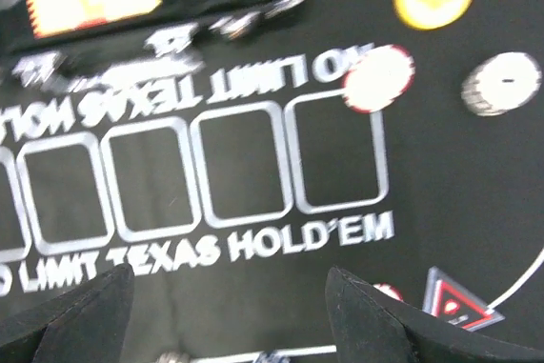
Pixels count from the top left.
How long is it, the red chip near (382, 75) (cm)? In real life, the red chip near (382, 75) is about 6.0cm long.
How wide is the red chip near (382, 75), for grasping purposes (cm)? The red chip near (382, 75) is approximately 4.2cm in width.
